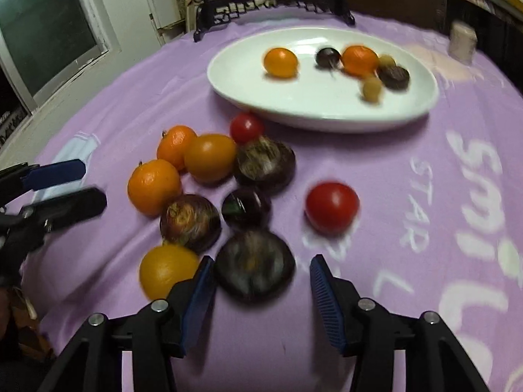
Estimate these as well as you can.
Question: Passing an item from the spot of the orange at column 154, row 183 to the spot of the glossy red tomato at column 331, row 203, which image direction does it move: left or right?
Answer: right

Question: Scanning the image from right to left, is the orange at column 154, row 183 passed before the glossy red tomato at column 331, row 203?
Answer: no

